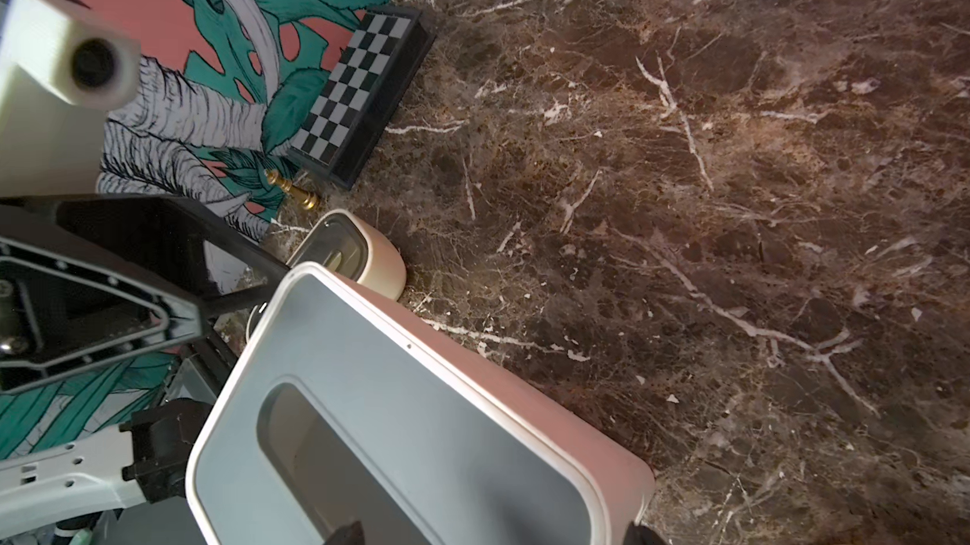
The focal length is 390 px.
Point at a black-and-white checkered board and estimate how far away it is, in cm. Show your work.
Position in the image: (352, 79)
Edge pixels: (310, 155), (390, 15)
Apparent size = √((390 - 310)² + (155 - 15)²) = 161 px
Actual size ≈ 22.3 cm
Distance from the camera = focal length · actual size / apparent size = 390 · 22.3 / 161 = 54.0 cm
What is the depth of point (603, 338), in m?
0.355
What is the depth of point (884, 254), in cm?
28.1
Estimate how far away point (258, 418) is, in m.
0.175
